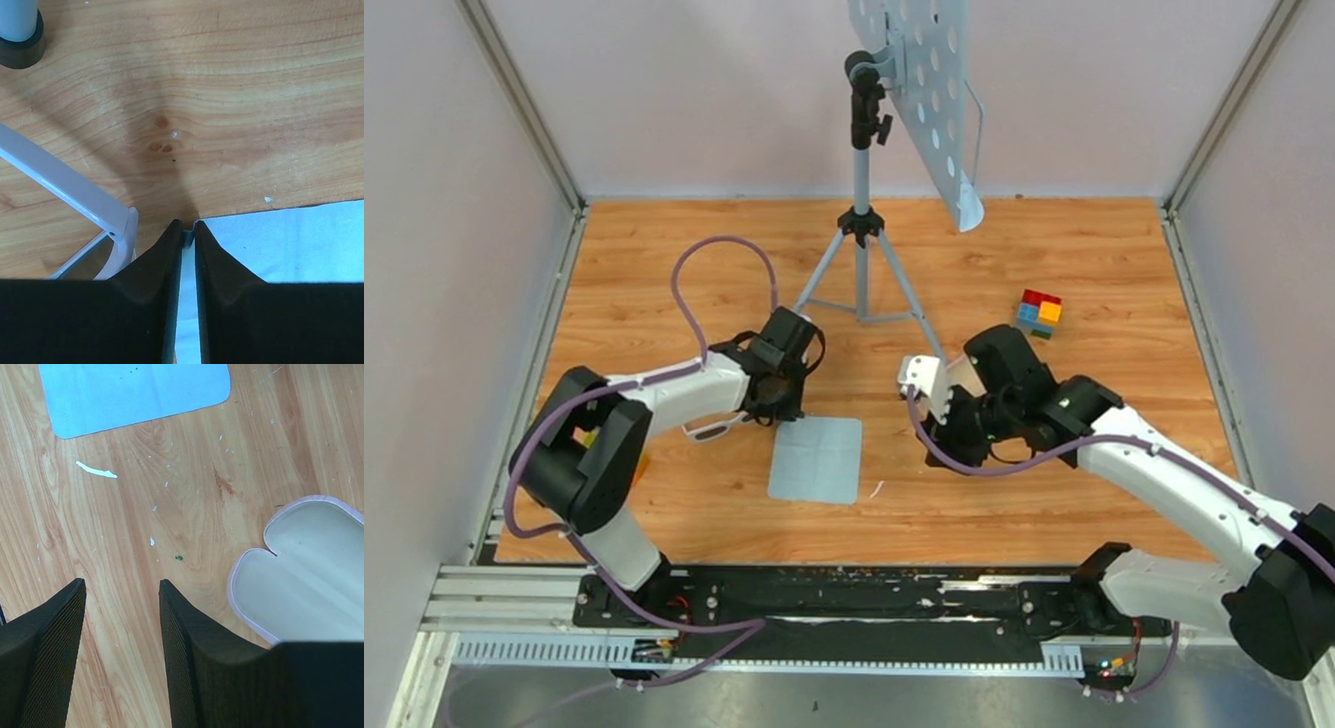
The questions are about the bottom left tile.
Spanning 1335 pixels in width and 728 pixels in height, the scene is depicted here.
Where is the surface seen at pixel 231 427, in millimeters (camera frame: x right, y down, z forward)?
(37, -91, 257)

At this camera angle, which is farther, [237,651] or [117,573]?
[117,573]

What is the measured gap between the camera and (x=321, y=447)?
0.265 meters

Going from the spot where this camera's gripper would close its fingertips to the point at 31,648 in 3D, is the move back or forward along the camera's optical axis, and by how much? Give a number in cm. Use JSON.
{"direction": "back", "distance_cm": 7.6}

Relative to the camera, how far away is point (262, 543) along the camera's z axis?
10.62 inches

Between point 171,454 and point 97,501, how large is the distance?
0.069 meters

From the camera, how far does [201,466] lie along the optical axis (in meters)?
0.258

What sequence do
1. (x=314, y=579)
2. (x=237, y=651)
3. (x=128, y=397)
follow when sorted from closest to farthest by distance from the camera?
(x=237, y=651), (x=128, y=397), (x=314, y=579)

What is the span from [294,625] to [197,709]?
23.4cm

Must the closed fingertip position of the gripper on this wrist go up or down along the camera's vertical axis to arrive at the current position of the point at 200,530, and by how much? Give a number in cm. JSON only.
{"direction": "up", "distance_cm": 3.1}

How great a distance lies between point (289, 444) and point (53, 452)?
18.3cm

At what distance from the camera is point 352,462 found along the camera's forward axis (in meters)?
0.269

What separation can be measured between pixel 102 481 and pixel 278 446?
0.455 feet

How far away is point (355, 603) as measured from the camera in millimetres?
276

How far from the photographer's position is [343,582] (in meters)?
0.272

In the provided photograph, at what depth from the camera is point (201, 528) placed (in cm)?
26.4

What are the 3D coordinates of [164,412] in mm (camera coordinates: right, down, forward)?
(-14, -103, 250)

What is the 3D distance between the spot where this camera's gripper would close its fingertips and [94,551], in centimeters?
12.0

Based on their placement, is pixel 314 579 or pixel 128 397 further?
pixel 314 579

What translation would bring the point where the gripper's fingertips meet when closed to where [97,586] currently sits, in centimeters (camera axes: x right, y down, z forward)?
(-4.2, 1.5, 11.4)

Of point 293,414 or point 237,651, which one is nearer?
point 237,651

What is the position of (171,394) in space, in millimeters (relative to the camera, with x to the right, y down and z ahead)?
(-8, -116, 249)

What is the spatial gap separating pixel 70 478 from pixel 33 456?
1.36 inches

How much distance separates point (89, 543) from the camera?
0.841ft

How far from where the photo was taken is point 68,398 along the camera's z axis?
0.242 meters

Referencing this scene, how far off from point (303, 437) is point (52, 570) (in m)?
0.222

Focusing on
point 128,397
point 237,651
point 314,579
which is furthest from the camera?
point 314,579
